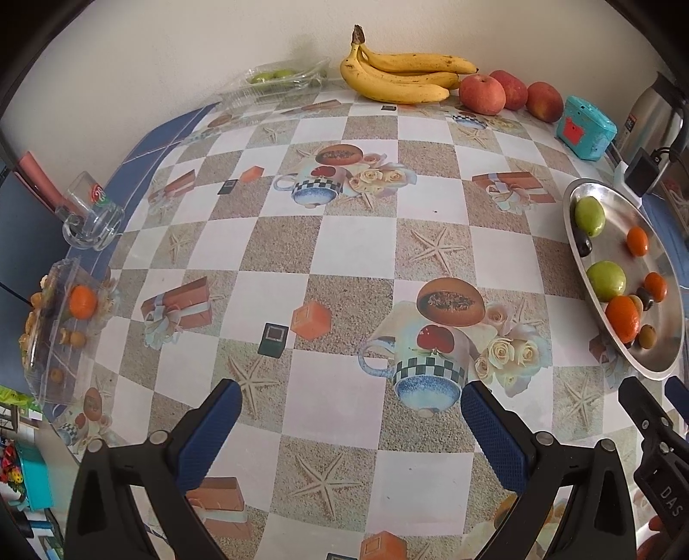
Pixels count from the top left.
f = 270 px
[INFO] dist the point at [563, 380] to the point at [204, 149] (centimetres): 50.0
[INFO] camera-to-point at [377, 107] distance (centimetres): 29.6
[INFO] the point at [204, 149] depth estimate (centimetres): 30.1
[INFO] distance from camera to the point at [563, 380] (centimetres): 14.8
